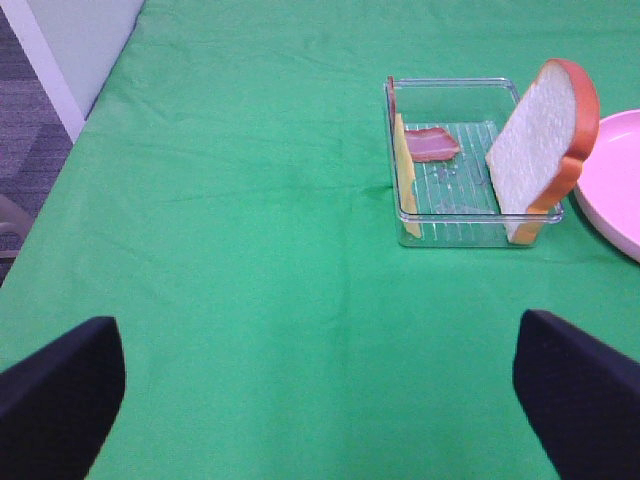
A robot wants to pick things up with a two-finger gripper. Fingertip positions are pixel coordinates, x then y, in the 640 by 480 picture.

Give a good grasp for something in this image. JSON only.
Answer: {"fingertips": [[382, 148], [410, 148]]}

